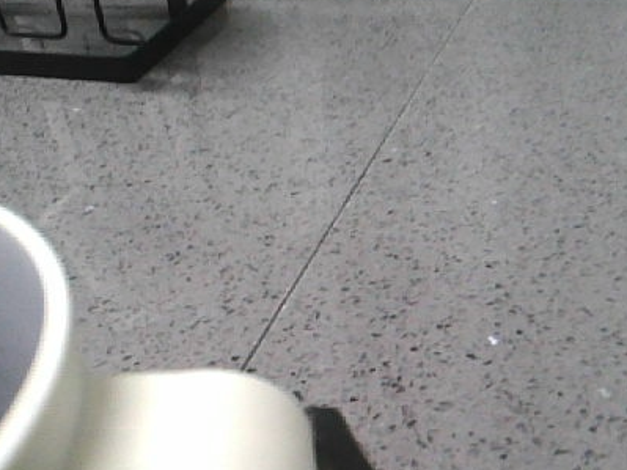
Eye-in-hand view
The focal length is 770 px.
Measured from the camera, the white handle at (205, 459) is 0.08 m away.
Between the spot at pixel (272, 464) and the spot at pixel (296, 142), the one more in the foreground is the spot at pixel (272, 464).
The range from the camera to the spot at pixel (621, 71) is 0.36 m.
